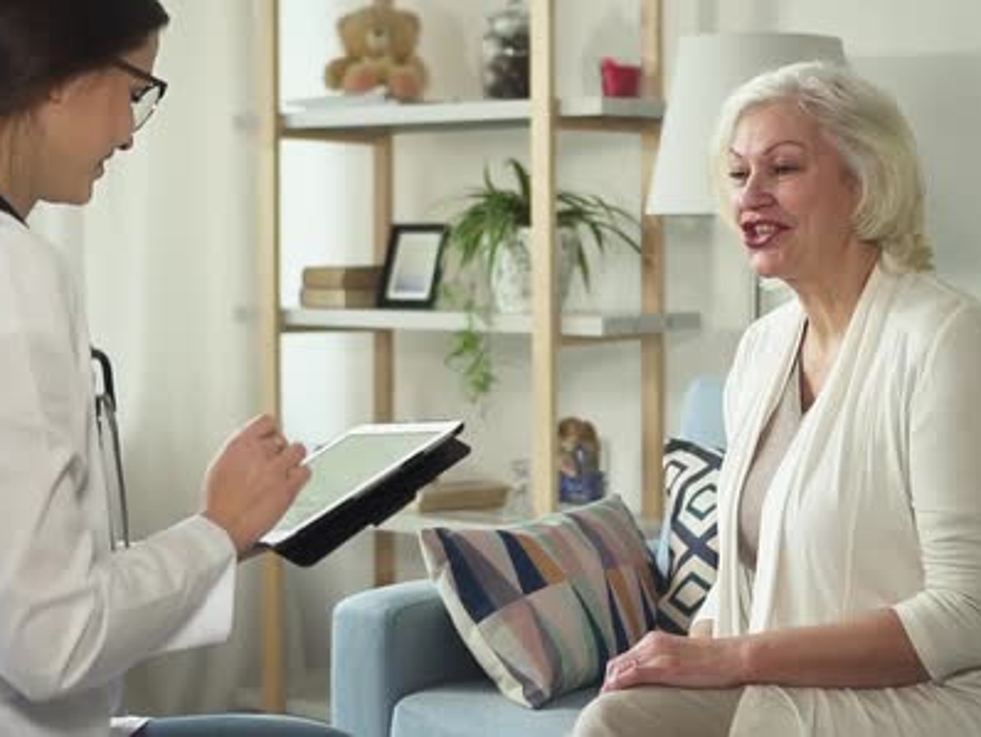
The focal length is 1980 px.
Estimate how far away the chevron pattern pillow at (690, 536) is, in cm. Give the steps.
Edge pixels: (691, 440), (681, 634)
Physical size ≈ 29.7 cm
Size in the image = √((691 − 681)² + (634 − 440)²) = 194 px
Distance from the camera = focal length × physical size / size in the image = 1980 × 29.7 / 194 = 303.1 cm
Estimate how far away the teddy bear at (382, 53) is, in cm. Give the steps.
Edge pixels: (324, 71), (428, 72)
Physical size ≈ 21.1 cm
Size in the image = √((428 − 324)² + (72 − 71)²) = 104 px
Distance from the camera = focal length × physical size / size in the image = 1980 × 21.1 / 104 = 401.7 cm
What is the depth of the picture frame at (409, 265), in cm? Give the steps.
Edge pixels: (420, 223), (404, 308)
Physical size ≈ 17.5 cm
Size in the image = √((420 − 404)² + (308 − 223)²) = 86 px
Distance from the camera = focal length × physical size / size in the image = 1980 × 17.5 / 86 = 402.9 cm
